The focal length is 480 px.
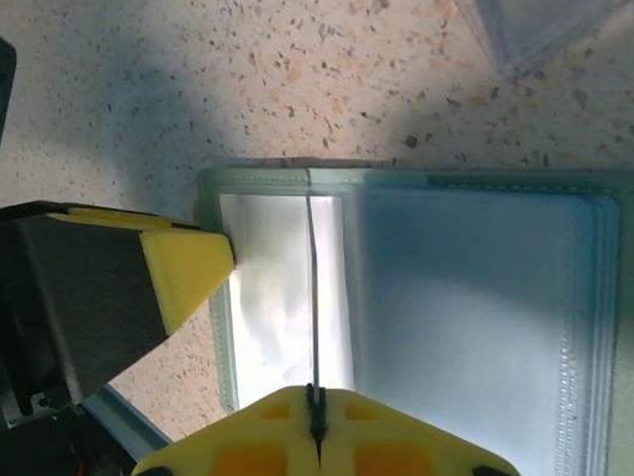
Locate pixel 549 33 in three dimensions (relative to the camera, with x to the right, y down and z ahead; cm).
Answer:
(4.9, -4.3, 10.1)

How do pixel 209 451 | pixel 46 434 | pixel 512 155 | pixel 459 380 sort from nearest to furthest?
pixel 209 451
pixel 512 155
pixel 459 380
pixel 46 434

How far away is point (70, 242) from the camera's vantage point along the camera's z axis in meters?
0.144

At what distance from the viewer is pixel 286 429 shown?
0.240 ft

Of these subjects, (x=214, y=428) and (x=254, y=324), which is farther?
(x=254, y=324)

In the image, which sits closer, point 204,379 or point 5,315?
point 5,315

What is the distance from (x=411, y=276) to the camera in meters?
0.138

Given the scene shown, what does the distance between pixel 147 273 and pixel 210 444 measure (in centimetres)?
9.5

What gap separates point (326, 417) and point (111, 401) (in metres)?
0.324

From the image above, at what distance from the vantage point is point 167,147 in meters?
0.214

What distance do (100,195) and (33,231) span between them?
0.143 meters

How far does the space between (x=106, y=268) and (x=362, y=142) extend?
0.286ft

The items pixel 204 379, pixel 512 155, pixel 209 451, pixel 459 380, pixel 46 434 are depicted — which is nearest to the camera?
pixel 209 451

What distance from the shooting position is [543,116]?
106 mm

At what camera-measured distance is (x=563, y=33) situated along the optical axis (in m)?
0.100

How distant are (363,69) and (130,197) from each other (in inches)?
6.37

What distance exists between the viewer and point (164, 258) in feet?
0.516

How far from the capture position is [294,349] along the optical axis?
18.4 centimetres

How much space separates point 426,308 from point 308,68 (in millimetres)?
81

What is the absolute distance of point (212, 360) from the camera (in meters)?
0.232

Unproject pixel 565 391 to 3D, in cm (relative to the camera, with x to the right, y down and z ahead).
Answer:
(6.1, 3.7, 11.7)

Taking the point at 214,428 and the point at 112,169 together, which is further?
the point at 112,169

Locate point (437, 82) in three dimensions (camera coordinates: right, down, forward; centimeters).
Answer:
(3.0, -3.9, 12.1)
